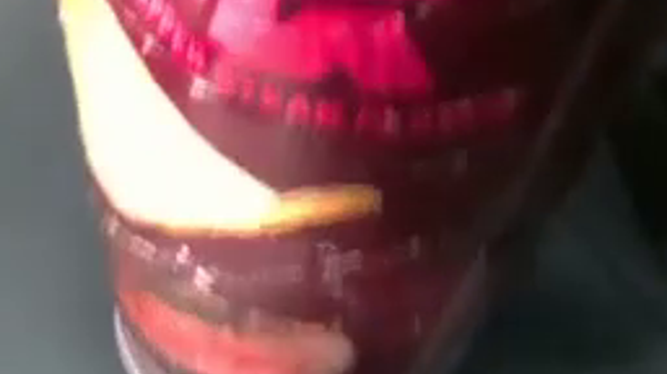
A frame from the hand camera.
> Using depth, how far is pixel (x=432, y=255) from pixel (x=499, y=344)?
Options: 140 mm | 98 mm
98 mm
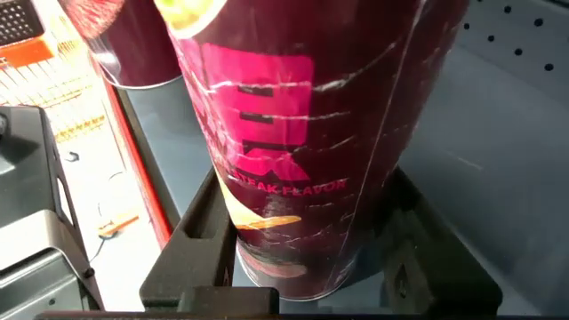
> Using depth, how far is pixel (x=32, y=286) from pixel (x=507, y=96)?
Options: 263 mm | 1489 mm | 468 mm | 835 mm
468 mm
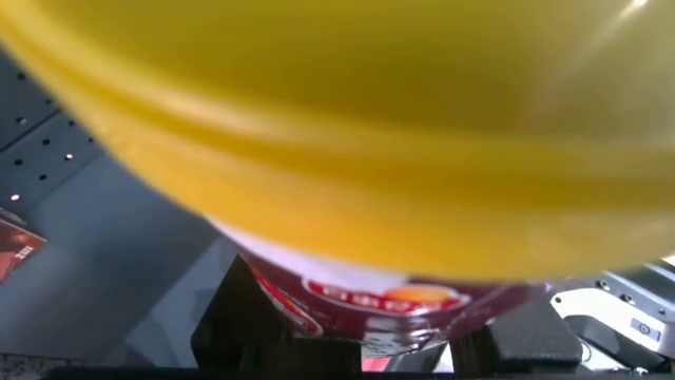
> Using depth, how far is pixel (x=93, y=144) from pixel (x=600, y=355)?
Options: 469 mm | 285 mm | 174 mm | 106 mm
469 mm
